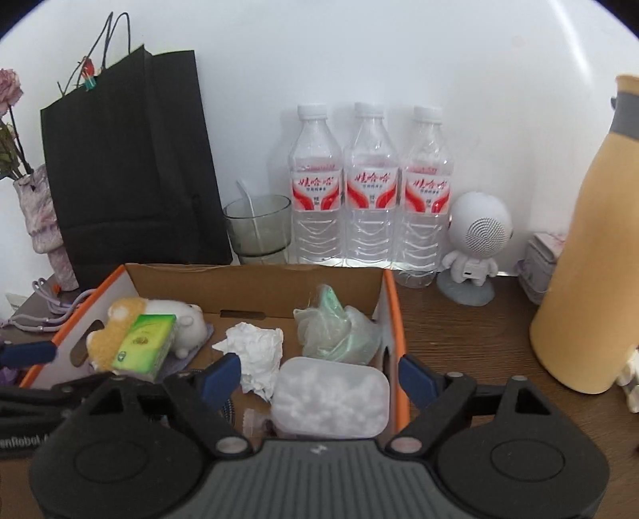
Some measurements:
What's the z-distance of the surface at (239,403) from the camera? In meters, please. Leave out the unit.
0.241

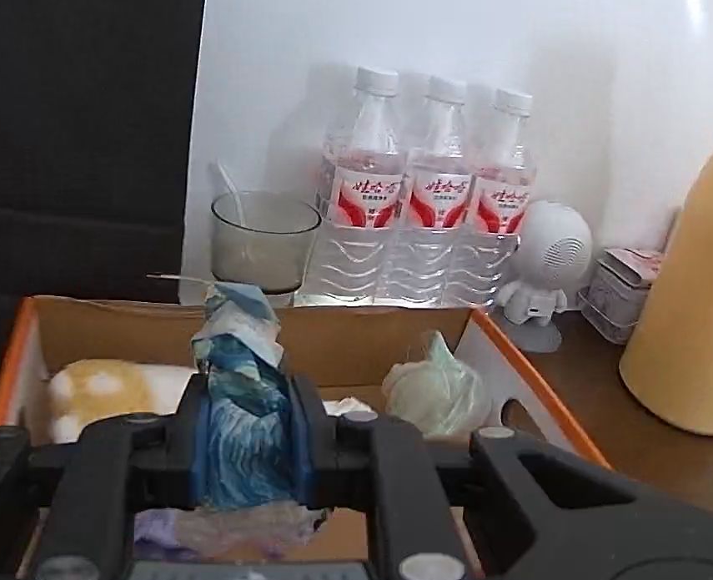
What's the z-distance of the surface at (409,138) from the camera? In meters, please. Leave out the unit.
0.485

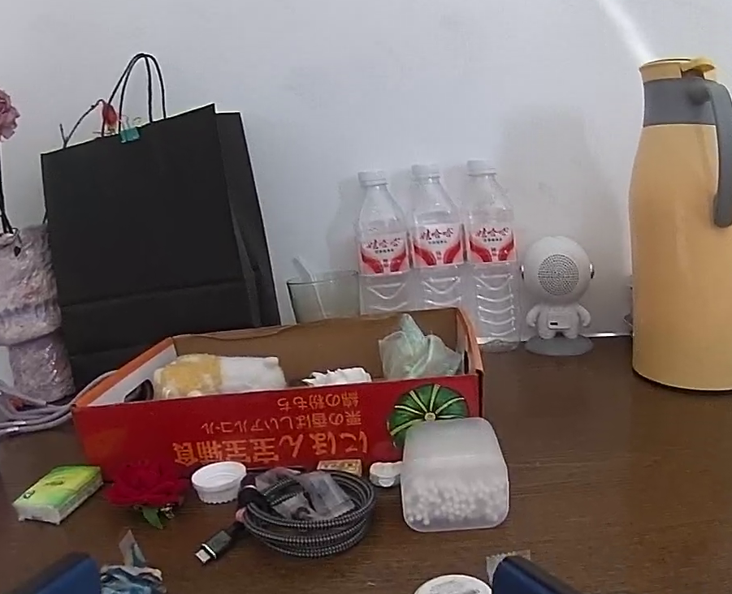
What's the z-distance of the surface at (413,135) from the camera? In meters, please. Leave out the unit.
0.713

